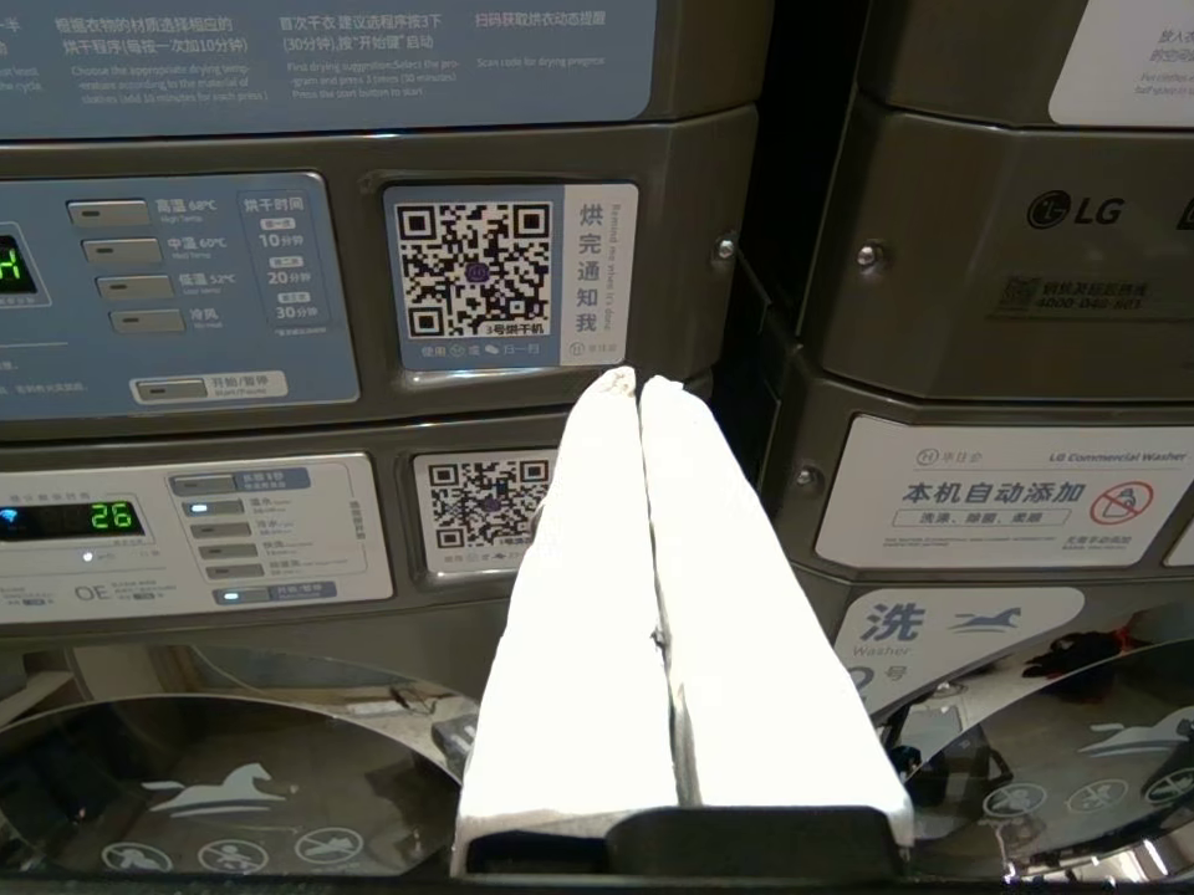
Query: Find the QR sticker in the image. Is the dryer control display to the right or left of it?
A. left
B. right
Result: A. left
Query: Pretend the robot grabs the white label and brings it to the dryer control display. Does the gripper carry it left or right in the frame?
A. left
B. right
Result: A. left
